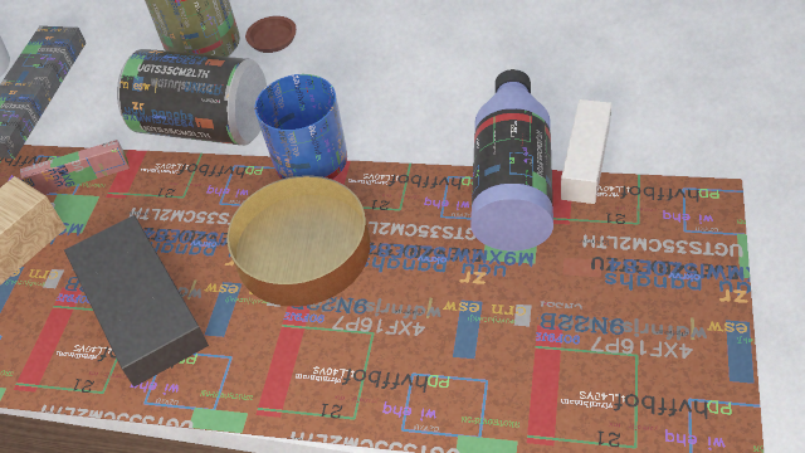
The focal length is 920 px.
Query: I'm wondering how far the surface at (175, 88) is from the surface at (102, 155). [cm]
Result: 8.9 cm
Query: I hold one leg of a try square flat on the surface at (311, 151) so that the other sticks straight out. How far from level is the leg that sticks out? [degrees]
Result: 1°
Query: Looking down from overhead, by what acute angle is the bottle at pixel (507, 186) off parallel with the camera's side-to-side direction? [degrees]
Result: 85°
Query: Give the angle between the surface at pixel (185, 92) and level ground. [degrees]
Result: 40°
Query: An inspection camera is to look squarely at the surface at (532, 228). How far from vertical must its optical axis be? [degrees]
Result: 90°
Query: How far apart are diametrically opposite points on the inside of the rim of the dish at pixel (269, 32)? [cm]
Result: 4.2 cm
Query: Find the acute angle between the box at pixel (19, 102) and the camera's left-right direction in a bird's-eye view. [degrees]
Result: 79°
